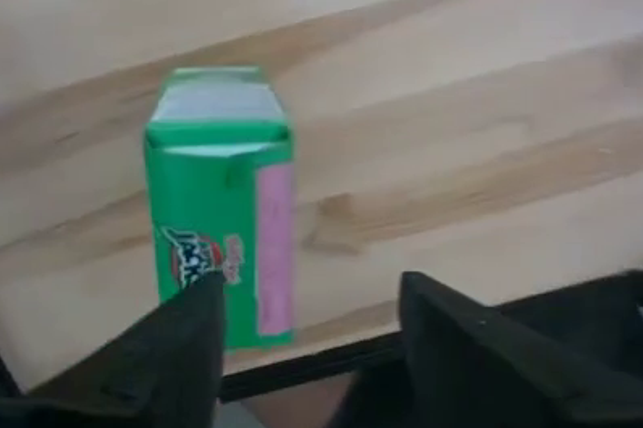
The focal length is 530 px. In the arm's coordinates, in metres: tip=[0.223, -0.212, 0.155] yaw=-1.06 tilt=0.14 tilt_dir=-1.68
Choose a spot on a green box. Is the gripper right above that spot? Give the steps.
Green box: at (217, 139)
Where the gripper would land: (286, 213)
Error right in the image: about -0.018 m
Error up in the image: about 0.021 m
Image right, in the arm's axes = (cos(yaw), sin(yaw)) = (cos(-1.06), sin(-1.06)) = (0.489, -0.872)
Image up, in the arm's axes = (-sin(yaw), cos(yaw)) = (0.872, 0.489)
Move = error right * image right + error up * image up = -0.018 * (0.489, -0.872) + 0.021 * (0.872, 0.489) = (0.010, 0.026) m
Target = tip + move = (0.223, -0.212) + (0.010, 0.026) = (0.233, -0.186) m
Distance to move = sqrt(0.010^2 + 0.026^2) = 0.028 m
Lined up (within 0.02 m)? 0.028 >= 0.02, so no
